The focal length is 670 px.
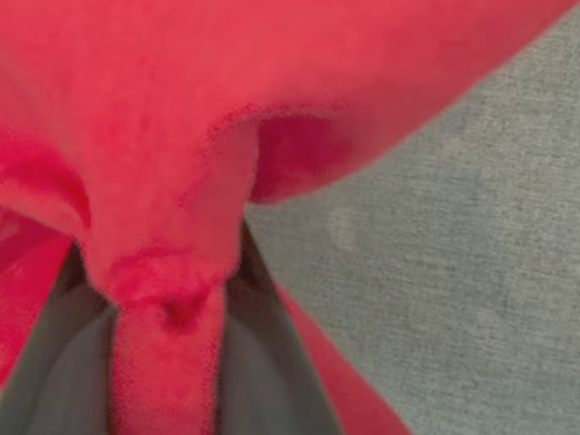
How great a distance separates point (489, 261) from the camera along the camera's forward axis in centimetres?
22.6

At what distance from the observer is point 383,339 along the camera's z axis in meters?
0.227

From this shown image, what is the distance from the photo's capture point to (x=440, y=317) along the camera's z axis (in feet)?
0.744

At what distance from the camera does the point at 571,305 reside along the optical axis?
22.7cm

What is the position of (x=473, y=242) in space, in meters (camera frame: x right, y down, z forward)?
(0.054, 0.007, 0.225)

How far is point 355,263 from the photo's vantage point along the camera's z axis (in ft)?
0.735

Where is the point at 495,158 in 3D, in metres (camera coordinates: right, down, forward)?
(0.061, -0.019, 0.222)

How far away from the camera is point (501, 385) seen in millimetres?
229

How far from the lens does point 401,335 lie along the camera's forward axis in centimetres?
22.7

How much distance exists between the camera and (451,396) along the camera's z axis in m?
0.229

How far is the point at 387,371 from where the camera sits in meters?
0.227

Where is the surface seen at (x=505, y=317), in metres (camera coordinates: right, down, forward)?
(0.063, 0.029, 0.227)
